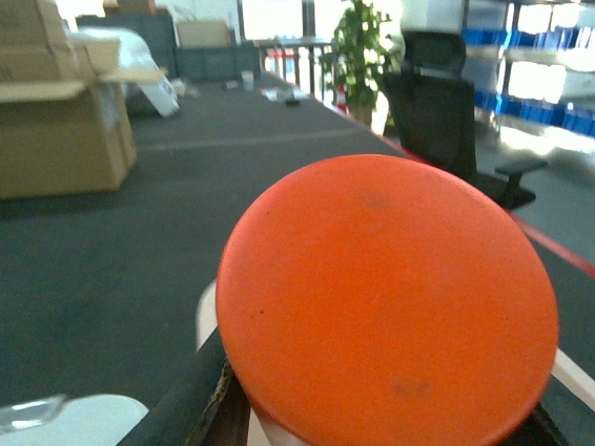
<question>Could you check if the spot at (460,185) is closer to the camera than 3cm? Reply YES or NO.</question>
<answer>NO.</answer>
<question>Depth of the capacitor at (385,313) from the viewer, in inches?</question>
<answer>Depth: 2.4in.</answer>
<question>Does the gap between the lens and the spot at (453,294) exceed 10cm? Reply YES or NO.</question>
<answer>NO.</answer>
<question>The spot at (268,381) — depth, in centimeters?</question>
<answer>5.9cm or so.</answer>
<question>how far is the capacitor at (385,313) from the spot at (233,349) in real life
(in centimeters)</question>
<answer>They're about 2.3cm apart.</answer>
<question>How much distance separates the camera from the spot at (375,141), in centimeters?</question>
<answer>132.1cm or so.</answer>
